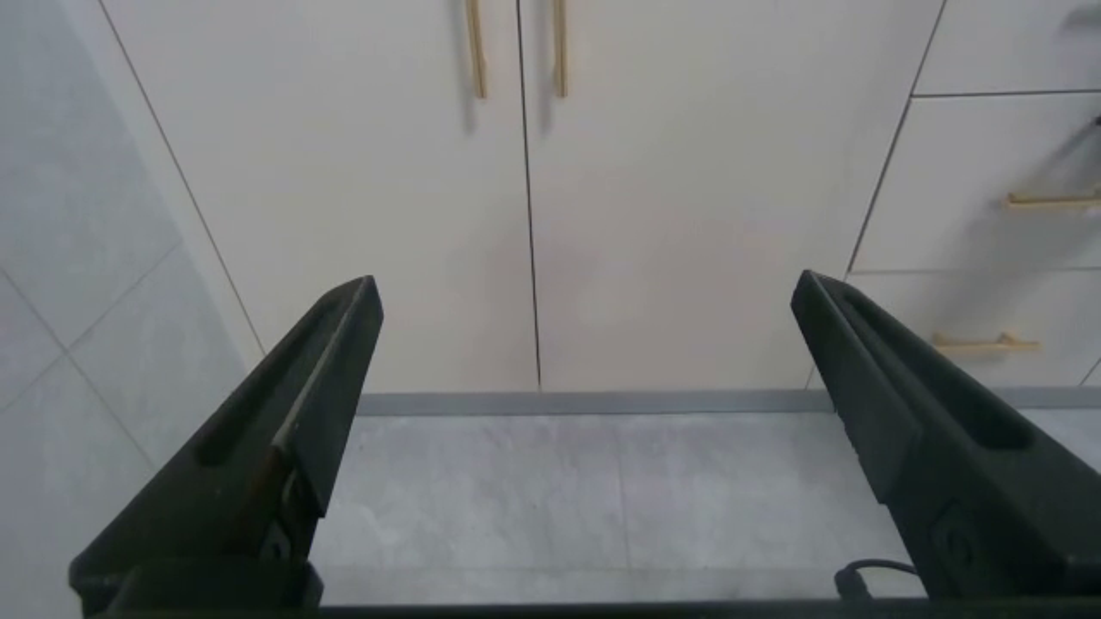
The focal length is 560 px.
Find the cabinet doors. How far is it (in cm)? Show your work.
Position in the image: (688, 189)
Endpoints: (532, 195), (869, 195)
Span in pixels = 869 − 532 = 337 px
Real span ≈ 41.0 cm
Depth = focal length × real span ÷ span in pixels = 560 × 41.0 ÷ 337 = 68.1 cm
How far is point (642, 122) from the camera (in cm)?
61.1
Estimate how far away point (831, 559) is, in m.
0.78
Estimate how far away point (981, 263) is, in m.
0.74
